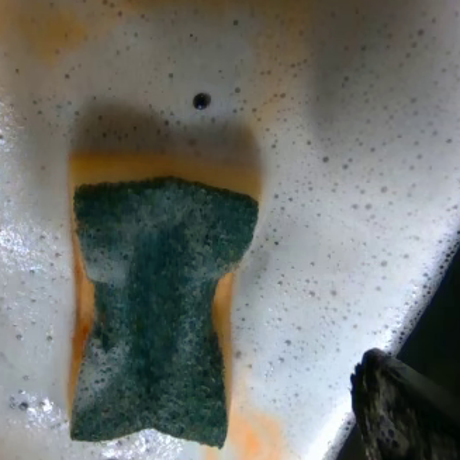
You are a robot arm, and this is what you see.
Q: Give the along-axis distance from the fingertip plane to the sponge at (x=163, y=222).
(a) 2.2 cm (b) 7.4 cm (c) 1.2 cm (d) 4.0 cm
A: d
